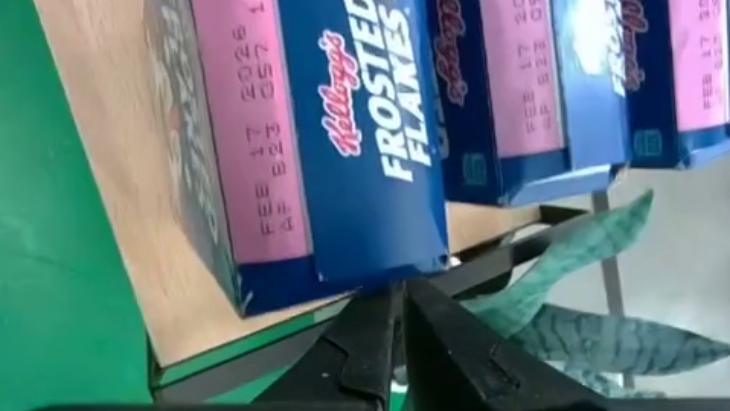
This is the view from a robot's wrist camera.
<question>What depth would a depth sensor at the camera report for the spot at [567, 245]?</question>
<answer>22.0 cm</answer>
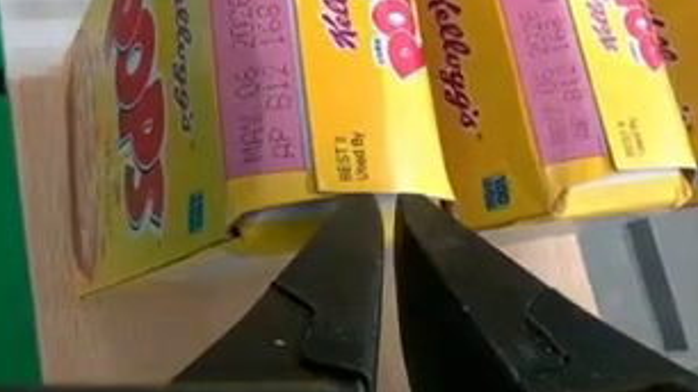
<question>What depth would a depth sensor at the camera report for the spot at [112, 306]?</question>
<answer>21.4 cm</answer>
